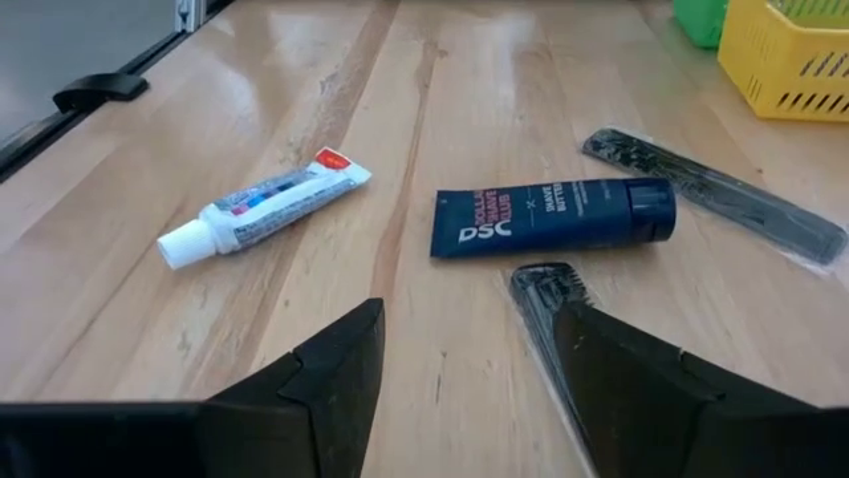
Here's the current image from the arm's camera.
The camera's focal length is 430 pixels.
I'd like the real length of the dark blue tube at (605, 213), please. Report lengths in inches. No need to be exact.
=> 4in
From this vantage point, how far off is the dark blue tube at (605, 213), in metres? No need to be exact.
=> 0.18m
